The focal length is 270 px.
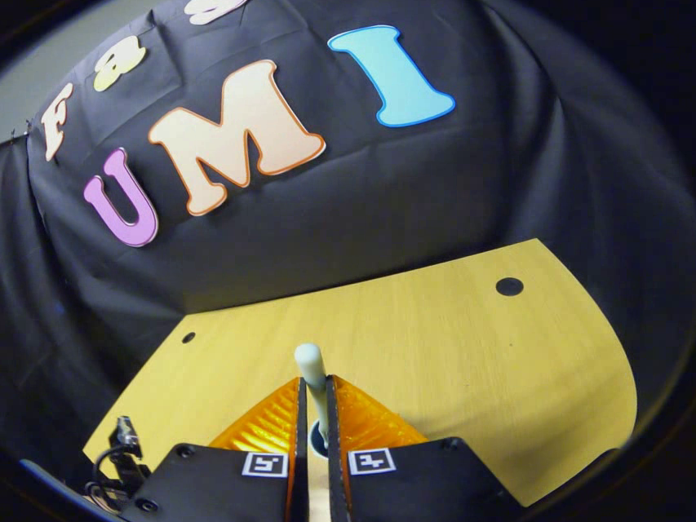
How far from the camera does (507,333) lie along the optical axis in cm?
33.7

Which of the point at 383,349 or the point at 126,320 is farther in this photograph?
the point at 126,320

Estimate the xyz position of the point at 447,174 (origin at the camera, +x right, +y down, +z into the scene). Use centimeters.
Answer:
(22.0, -21.1, 51.1)

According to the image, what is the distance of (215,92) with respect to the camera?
0.432 meters

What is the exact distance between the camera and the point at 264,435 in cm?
7.5

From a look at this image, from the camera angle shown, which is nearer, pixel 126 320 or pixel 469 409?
pixel 469 409

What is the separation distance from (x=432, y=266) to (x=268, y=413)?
0.547 metres

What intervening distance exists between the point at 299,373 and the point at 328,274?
29.8 centimetres

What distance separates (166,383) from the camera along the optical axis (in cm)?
47.0

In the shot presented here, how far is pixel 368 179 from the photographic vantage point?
20.97 inches

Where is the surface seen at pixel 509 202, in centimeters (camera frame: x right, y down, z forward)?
(38.9, -15.7, 52.4)

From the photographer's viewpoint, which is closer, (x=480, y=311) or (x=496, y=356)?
(x=496, y=356)

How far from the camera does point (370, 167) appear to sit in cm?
52.1

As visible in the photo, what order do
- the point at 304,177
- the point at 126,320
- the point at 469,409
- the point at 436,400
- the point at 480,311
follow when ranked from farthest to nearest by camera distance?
1. the point at 126,320
2. the point at 304,177
3. the point at 480,311
4. the point at 436,400
5. the point at 469,409

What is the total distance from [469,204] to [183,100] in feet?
2.403

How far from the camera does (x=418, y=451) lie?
6.2 cm

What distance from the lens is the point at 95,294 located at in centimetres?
63.0

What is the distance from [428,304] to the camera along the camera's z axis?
0.476 metres

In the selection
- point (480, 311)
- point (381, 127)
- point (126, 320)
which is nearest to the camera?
point (480, 311)

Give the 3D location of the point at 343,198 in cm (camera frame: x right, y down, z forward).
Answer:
(-0.6, -15.4, 55.6)

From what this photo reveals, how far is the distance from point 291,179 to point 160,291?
1.931 feet

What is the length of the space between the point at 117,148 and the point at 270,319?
0.682 meters

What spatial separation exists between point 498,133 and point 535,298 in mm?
398
